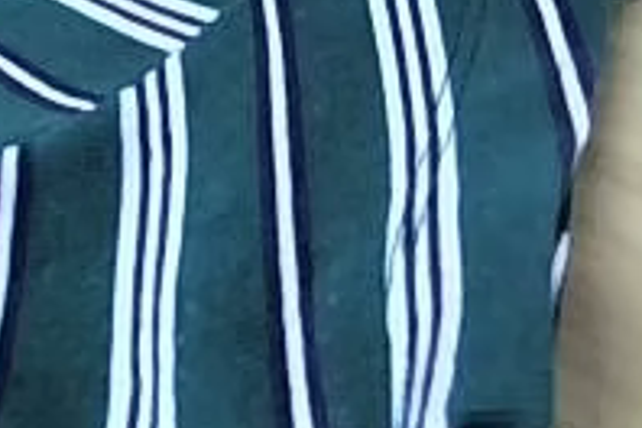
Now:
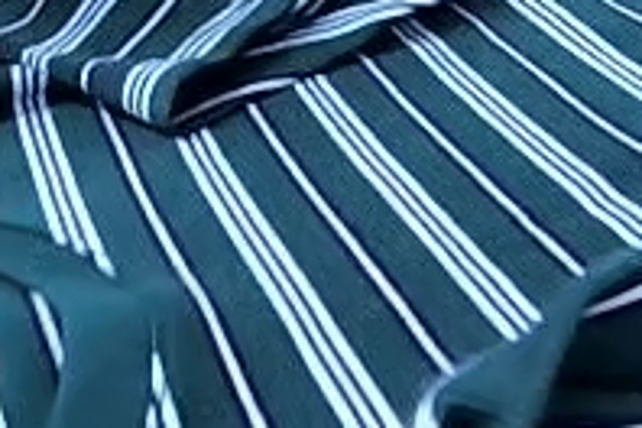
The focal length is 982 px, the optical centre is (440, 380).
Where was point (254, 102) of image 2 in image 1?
out of view
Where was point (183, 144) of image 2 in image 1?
out of view
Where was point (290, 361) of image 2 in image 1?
out of view
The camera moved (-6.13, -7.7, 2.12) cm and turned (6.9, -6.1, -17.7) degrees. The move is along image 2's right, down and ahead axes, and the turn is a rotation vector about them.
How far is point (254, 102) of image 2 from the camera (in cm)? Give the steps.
Same point in image 1: out of view, so can't triangulate
Estimated depth ≈ 25.4 cm
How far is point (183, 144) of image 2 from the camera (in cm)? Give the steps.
Same point in image 1: out of view, so can't triangulate
Estimated depth ≈ 24.5 cm
